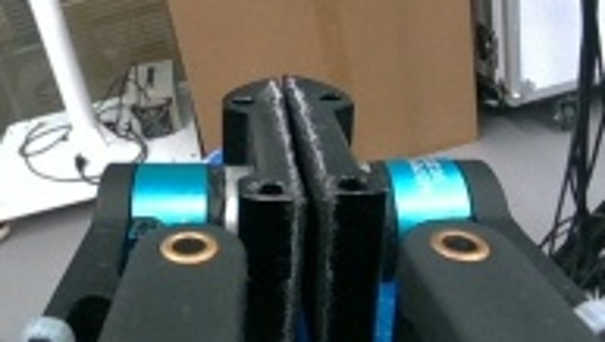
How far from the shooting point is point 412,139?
1.89 meters

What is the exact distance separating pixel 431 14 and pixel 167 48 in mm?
1046

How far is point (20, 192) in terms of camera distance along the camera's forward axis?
1955 millimetres

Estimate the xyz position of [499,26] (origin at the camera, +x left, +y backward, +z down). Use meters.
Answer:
(-0.493, -1.776, -0.369)

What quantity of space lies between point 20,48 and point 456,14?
1.49 m

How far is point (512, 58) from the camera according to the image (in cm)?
181.3

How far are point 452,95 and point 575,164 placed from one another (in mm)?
776

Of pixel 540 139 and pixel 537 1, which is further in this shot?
pixel 540 139

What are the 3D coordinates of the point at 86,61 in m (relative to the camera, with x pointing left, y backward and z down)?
(0.770, -2.330, -0.391)

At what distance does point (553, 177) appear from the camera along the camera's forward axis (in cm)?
176.0

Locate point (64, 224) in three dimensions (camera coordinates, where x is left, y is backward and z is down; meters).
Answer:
(0.680, -1.891, 0.153)

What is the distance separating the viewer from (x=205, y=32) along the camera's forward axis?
5.360ft

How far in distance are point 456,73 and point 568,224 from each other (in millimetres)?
658

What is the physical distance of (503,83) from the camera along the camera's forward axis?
1.87 m

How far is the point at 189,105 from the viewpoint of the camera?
215.0 centimetres

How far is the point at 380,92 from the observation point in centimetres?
178.9

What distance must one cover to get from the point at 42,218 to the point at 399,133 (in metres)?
1.05

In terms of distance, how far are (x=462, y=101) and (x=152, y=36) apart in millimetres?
1109

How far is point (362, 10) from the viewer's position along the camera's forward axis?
5.482ft
